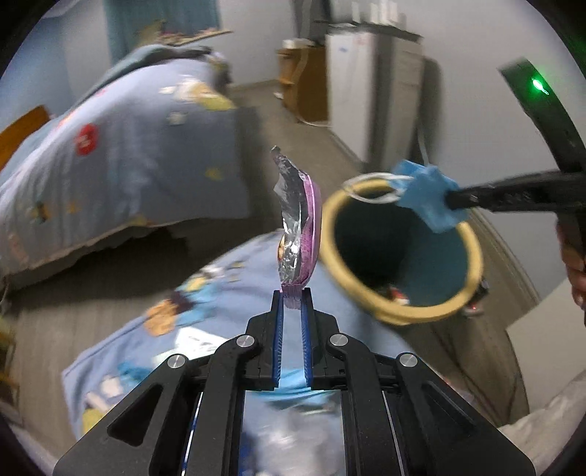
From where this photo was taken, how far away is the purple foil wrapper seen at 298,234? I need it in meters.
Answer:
0.104 m.
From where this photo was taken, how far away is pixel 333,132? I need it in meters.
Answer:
1.021 m.
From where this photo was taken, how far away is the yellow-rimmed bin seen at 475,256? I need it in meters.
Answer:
0.258 m.
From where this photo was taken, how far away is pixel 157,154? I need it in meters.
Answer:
0.360 m.
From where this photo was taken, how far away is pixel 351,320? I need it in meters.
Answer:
0.248 m.
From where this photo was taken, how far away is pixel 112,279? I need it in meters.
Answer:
0.593 m.
